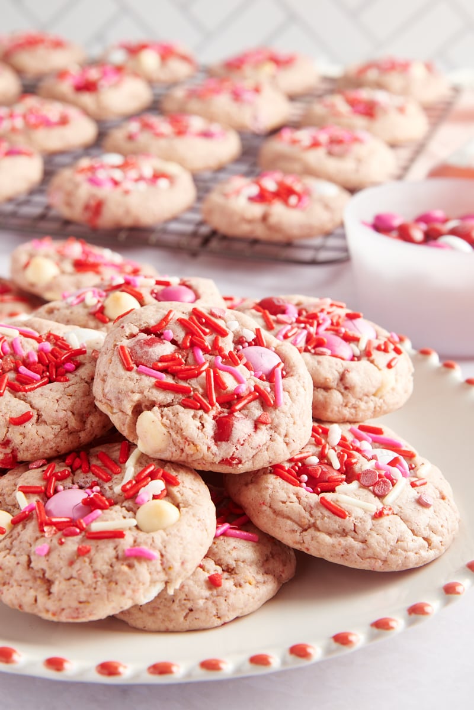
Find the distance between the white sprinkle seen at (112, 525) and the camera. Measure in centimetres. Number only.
34.8
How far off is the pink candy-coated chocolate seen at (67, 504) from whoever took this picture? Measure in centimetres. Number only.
35.6
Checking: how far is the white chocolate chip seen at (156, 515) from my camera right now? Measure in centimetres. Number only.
35.0
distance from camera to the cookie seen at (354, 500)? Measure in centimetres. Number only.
36.9
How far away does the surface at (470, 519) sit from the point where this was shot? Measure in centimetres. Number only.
38.7
